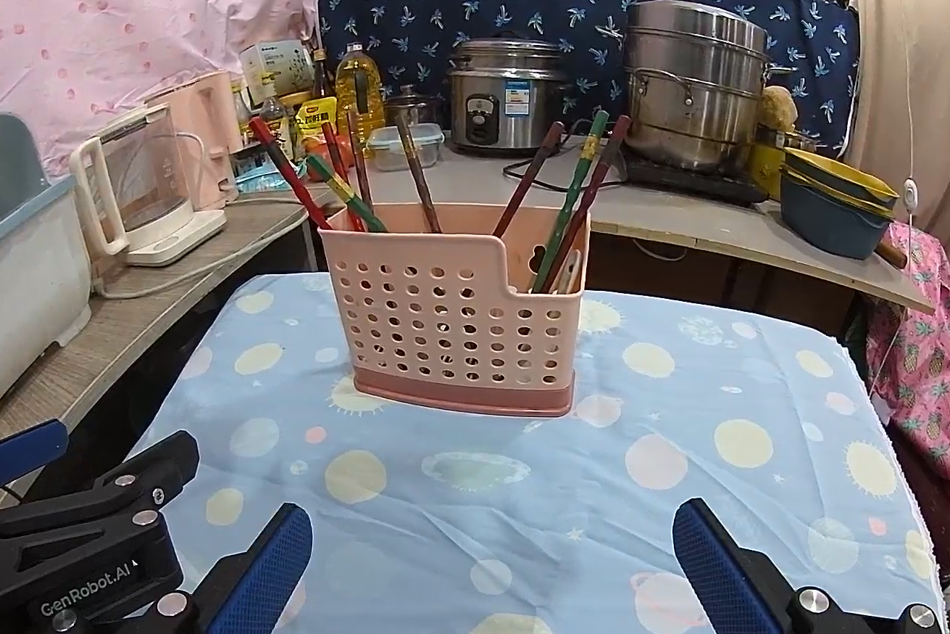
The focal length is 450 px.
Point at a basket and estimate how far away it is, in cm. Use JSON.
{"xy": [440, 329], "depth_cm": 31.3}
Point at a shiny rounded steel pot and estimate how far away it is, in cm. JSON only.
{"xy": [698, 70], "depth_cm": 55.5}
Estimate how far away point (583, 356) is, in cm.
40.2
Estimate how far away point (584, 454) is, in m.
0.317
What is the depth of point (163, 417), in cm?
34.8
